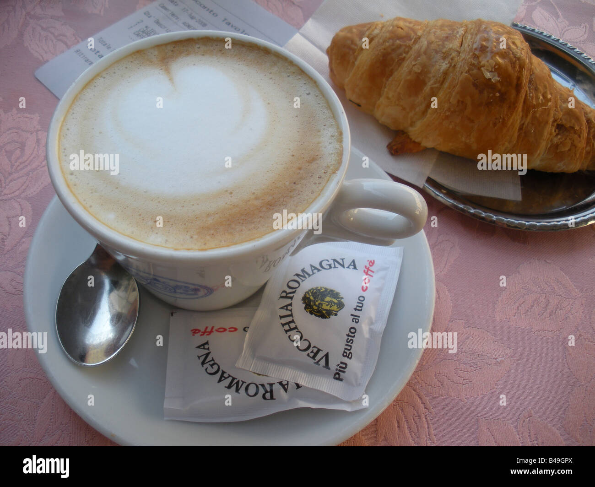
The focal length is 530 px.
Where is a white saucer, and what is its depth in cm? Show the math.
Pixel: (148, 362)
Edge pixels: (29, 329), (419, 359)
Size in the image = √((419 − 29)² + (359 − 329)²) = 391 px
True size ≈ 14.2 cm
Depth = focal length × true size ÷ size in the image = 530 × 14.2 ÷ 391 = 19.2 cm
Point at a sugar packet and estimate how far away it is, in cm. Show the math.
Pixel: (220, 377)
Edge pixels: (168, 349), (361, 408)
Size in the image = √((361 − 168)² + (408 − 349)²) = 202 px
True size ≈ 7.3 cm
Depth = focal length × true size ÷ size in the image = 530 × 7.3 ÷ 202 = 19.2 cm
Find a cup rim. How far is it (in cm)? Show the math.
Pixel: (186, 254)
Edge pixels: (49, 170), (348, 147)
Size in the image = √((348 − 49)² + (170 − 147)²) = 300 px
True size ≈ 9.5 cm
Depth = focal length × true size ÷ size in the image = 530 × 9.5 ÷ 300 = 16.8 cm
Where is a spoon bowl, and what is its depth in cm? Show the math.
Pixel: (96, 310)
Edge pixels: (84, 364), (108, 253)
Size in the image = √((108 − 84)² + (364 − 253)²) = 114 px
True size ≈ 4.4 cm
Depth = focal length × true size ÷ size in the image = 530 × 4.4 ÷ 114 = 20.5 cm
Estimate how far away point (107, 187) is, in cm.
17.0
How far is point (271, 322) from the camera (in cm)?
20.4
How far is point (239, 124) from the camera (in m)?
0.186
